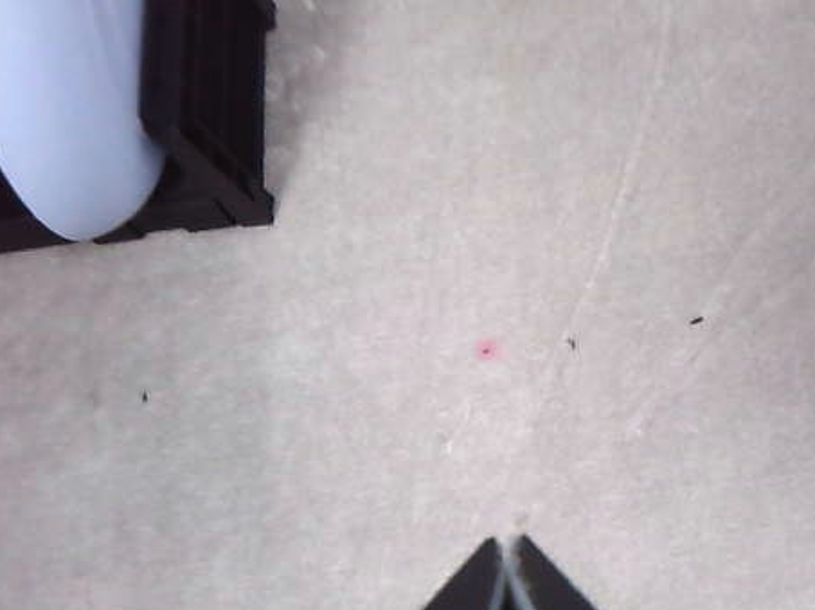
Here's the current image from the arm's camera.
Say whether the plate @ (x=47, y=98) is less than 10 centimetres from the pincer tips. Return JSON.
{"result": false}
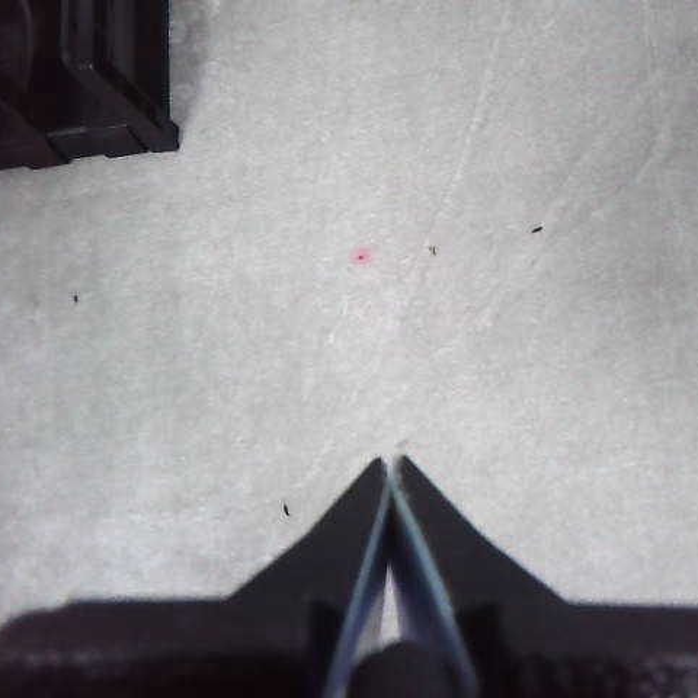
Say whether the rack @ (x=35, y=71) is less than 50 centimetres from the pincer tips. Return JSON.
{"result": true}
